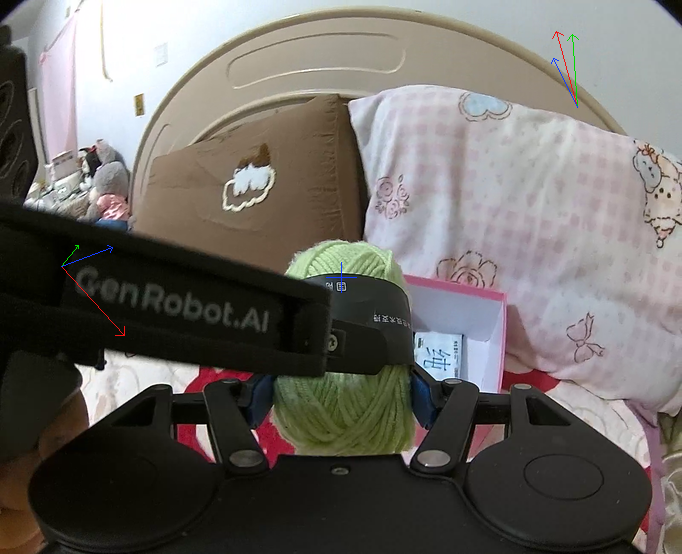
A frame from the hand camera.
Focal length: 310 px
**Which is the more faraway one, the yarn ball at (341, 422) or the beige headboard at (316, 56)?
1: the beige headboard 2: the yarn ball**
1

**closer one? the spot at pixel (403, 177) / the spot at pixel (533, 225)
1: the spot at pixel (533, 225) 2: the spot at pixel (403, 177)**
1

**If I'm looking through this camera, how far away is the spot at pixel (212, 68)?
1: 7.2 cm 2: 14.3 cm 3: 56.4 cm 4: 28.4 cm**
3

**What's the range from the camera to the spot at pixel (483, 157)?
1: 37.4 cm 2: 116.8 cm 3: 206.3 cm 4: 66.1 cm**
1

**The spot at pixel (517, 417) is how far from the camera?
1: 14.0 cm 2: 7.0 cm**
2

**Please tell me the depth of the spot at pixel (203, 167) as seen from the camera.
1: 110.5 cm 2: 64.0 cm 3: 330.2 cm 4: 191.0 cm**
2

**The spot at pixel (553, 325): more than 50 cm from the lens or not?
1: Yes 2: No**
2

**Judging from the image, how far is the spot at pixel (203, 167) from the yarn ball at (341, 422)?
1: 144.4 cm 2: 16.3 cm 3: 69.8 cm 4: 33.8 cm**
3

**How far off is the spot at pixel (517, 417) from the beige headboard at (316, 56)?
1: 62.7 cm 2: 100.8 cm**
1

